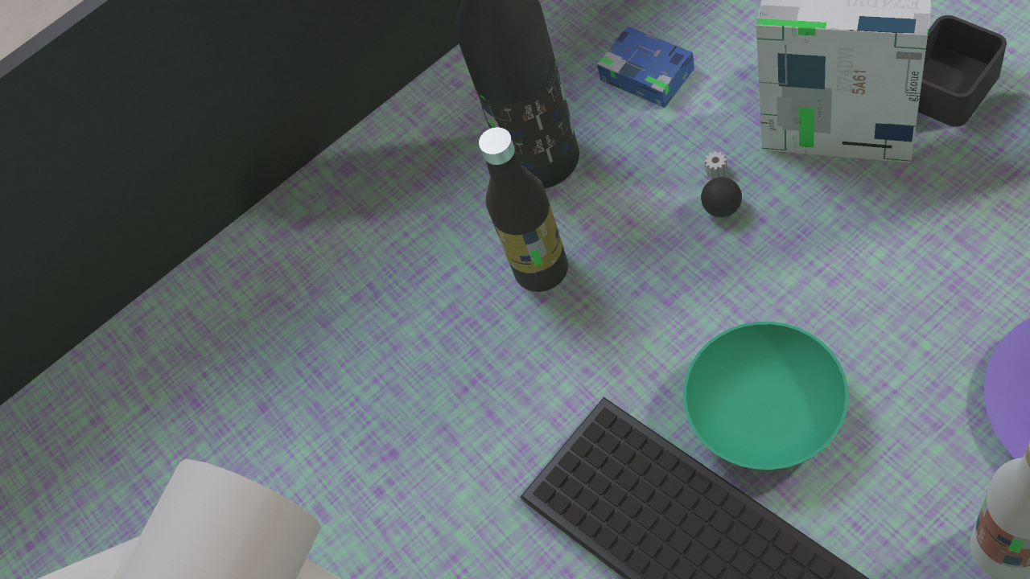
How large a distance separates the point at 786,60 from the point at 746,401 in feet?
1.10

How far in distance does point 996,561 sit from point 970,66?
0.57 m

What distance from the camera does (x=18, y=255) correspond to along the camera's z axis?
1.26 m

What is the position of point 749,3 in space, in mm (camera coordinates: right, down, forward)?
(276, -337, 1440)

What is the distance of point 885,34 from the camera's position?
44.46 inches

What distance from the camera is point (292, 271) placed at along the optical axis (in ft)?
4.53

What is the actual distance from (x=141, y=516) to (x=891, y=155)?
2.852 ft

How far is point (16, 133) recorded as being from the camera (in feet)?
3.82

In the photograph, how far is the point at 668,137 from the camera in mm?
1368

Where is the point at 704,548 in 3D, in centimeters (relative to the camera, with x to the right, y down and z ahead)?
(17.3, 23.6, 111.7)

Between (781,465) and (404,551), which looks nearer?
(781,465)

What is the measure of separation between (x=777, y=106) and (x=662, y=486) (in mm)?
412

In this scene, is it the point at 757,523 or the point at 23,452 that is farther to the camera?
the point at 23,452

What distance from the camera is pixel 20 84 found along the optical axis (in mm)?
1135

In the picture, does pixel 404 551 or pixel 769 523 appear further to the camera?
pixel 404 551

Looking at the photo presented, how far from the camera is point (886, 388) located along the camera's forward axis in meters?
1.17

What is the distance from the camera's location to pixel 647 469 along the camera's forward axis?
1166 millimetres
